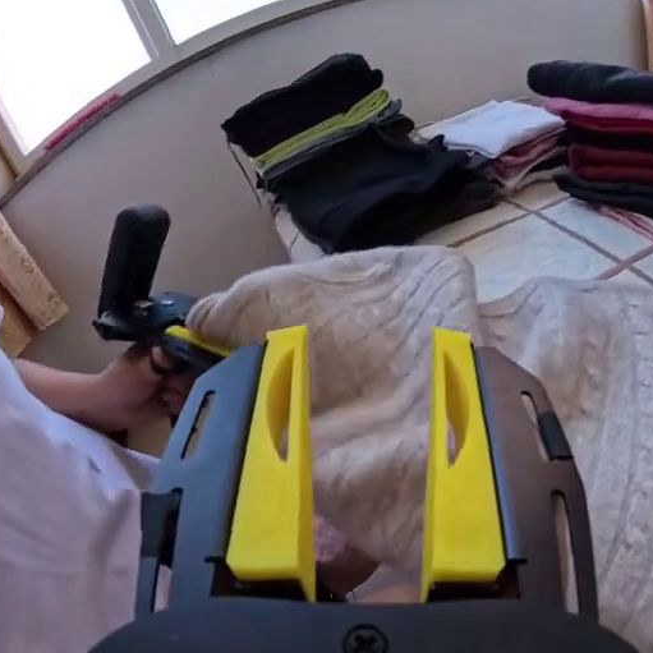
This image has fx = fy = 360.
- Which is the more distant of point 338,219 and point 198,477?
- Point 338,219
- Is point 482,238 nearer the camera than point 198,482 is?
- No
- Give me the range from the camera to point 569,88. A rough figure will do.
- Roughly 345 millimeters
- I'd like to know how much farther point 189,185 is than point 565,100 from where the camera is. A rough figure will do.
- Roughly 754 millimeters
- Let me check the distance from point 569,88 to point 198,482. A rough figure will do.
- Roughly 554 millimeters
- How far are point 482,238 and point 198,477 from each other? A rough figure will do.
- Roughly 491 millimeters
